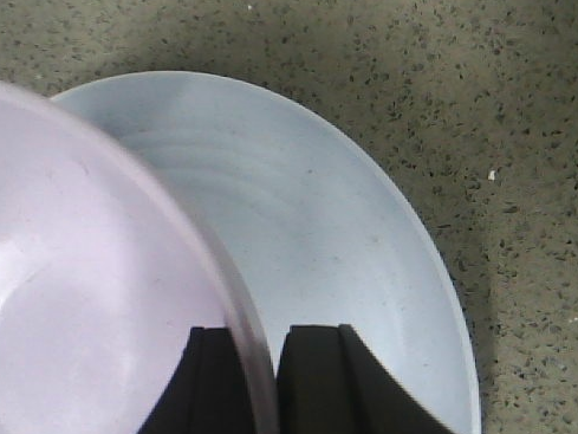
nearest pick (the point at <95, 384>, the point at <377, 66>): The point at <95, 384>.
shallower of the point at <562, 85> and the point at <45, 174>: The point at <45, 174>.
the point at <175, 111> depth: 206 millimetres.
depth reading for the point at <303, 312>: 193 millimetres.
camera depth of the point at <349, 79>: 211 millimetres.
